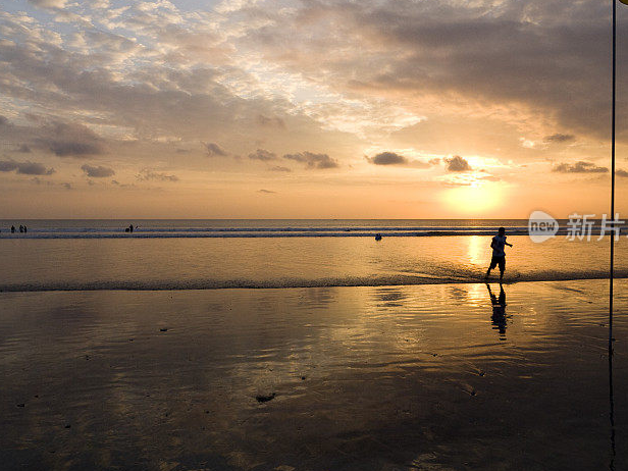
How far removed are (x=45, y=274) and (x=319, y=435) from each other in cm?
2241

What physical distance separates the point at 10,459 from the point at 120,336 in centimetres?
583

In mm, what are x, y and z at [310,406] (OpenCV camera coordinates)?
(-42, 2605, 6977)

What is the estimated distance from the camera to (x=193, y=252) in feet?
120

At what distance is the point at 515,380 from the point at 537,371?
0.78m

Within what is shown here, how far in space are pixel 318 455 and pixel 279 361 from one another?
3727 mm

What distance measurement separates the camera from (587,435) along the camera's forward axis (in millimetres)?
5698

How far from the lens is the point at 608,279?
21.0 metres

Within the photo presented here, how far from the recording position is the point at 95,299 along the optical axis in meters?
17.0

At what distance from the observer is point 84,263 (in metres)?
28.8

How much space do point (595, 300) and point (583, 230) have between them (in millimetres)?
63374

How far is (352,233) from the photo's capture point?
2695 inches

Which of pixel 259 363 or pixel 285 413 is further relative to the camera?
pixel 259 363

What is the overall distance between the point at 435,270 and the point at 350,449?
20.7m

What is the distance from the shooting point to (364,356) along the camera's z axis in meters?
9.38

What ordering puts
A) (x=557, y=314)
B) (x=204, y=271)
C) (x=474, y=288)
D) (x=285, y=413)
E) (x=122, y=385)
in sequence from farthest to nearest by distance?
(x=204, y=271)
(x=474, y=288)
(x=557, y=314)
(x=122, y=385)
(x=285, y=413)

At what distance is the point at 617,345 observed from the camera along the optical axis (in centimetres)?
973

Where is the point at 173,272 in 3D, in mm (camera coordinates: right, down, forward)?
(-7288, 1952, 24362)

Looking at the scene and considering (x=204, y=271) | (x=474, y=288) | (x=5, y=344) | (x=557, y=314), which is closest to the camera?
(x=5, y=344)

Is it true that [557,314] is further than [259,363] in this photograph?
Yes

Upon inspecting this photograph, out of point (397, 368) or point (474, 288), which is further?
point (474, 288)

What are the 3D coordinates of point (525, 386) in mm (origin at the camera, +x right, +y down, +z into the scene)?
(3574, 2560, 7451)

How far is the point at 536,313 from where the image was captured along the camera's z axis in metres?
13.4
